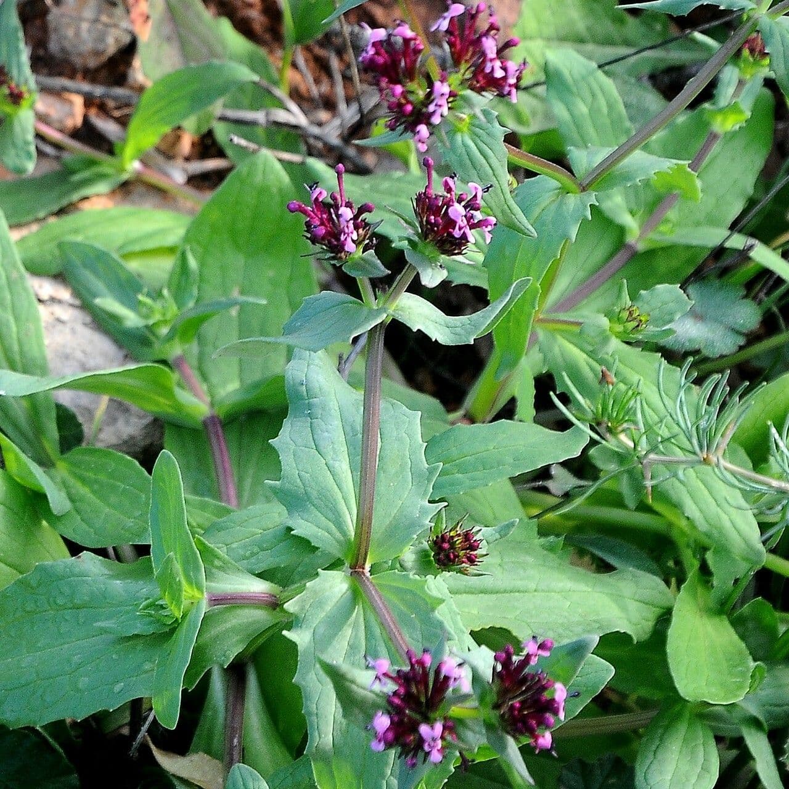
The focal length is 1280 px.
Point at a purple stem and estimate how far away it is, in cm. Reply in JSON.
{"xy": [212, 434], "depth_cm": 45.5}
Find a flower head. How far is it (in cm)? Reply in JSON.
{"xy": [406, 82], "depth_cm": 32.7}
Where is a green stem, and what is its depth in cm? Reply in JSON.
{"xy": [370, 445], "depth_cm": 34.1}
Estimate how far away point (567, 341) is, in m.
0.44
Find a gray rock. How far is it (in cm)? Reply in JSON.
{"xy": [85, 357], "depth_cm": 48.7}
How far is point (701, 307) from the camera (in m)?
0.48
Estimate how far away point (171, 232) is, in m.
0.51
